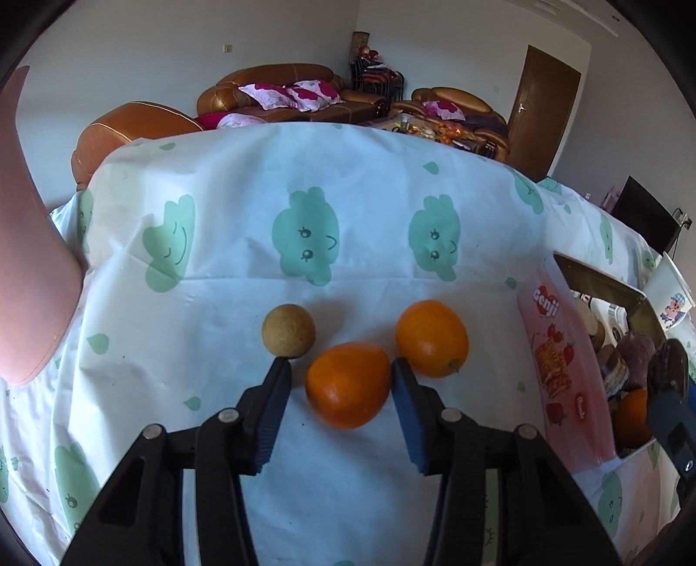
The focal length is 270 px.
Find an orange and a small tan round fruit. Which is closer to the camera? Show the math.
Orange: pixel (348, 383), depth ≈ 9.4 cm
Small tan round fruit: pixel (289, 330), depth ≈ 11.5 cm
Compare the depths: 9.4 < 11.5
Answer: orange
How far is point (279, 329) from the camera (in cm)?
11.5
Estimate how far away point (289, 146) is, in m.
0.17
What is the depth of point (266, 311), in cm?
14.5
